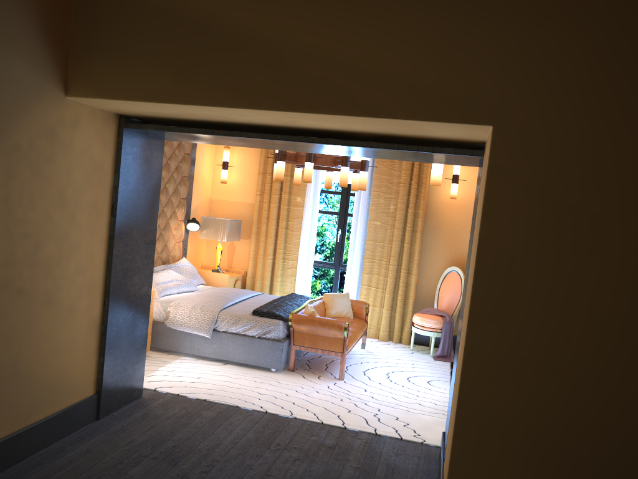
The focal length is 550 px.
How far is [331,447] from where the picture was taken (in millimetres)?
3993

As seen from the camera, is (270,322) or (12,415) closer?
(12,415)

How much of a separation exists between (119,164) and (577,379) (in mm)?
3175

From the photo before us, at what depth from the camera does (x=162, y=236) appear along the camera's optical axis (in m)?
6.89

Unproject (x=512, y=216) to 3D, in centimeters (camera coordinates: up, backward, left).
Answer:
(18, -277, -97)

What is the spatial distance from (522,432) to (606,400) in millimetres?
432

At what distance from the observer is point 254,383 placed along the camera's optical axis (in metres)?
5.19

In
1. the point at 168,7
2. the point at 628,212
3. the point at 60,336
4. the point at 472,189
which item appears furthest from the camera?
the point at 472,189

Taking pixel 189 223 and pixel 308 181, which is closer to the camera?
pixel 308 181

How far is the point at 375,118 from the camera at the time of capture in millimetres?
2916

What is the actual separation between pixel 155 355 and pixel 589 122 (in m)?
4.64

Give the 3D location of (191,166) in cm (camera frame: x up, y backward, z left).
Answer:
(114, -749, 173)

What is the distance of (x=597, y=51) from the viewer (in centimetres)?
265

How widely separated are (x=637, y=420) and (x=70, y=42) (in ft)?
12.2

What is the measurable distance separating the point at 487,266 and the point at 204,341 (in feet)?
12.0

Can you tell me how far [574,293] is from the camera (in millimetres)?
2723

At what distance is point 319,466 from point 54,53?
3.03 m

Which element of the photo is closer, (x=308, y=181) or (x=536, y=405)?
(x=536, y=405)

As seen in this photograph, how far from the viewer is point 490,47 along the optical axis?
9.06ft

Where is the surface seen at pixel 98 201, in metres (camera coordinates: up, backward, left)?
(0.34, -3.76, 1.50)

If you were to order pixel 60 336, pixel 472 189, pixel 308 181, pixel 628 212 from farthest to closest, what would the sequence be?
1. pixel 472 189
2. pixel 308 181
3. pixel 60 336
4. pixel 628 212

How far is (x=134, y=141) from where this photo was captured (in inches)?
158

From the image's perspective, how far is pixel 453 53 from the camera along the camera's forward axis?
280 centimetres
